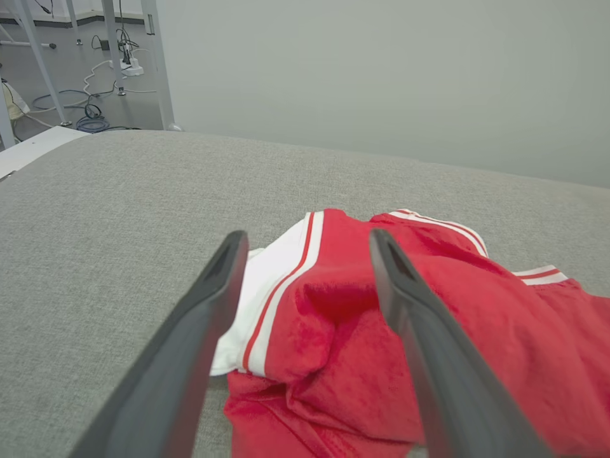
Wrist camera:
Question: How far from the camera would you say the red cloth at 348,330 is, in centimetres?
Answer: 17 centimetres

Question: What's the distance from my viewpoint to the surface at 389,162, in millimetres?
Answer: 407 millimetres

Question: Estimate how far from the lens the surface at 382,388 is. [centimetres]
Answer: 15 centimetres

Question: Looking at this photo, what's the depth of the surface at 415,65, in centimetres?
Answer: 54 centimetres

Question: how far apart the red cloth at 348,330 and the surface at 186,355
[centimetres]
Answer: 12 centimetres

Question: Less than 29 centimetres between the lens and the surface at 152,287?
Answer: yes

